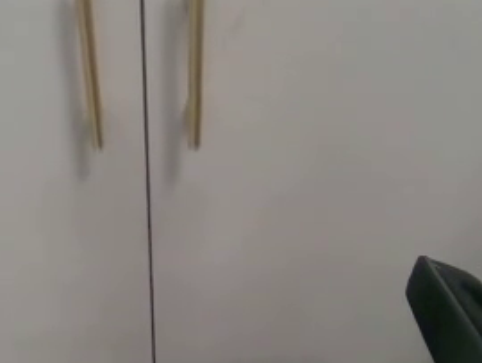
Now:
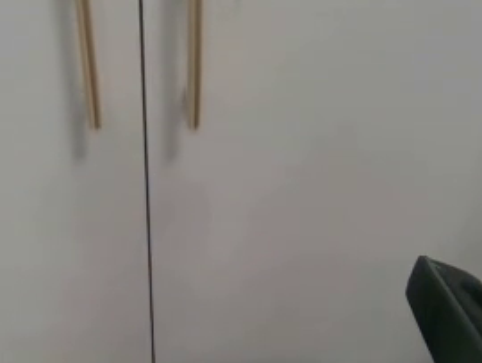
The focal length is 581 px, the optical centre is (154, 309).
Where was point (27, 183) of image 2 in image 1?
[30, 195]
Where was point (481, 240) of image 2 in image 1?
[477, 252]
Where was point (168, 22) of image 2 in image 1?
[170, 41]
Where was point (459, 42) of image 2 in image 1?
[455, 61]
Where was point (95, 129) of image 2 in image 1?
[97, 144]
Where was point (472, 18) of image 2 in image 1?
[467, 38]
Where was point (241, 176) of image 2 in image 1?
[241, 189]
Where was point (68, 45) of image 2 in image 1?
[72, 63]
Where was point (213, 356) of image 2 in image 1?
out of view
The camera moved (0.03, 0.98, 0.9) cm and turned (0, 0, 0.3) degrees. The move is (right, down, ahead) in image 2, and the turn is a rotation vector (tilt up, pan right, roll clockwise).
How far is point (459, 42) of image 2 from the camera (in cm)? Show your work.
Match in image 1: (455, 61)
Lens distortion: too large to triangulate
Depth ≈ 45.0 cm
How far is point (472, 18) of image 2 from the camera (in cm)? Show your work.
Match in image 1: (467, 38)
Lens distortion: too large to triangulate
Depth ≈ 43.8 cm
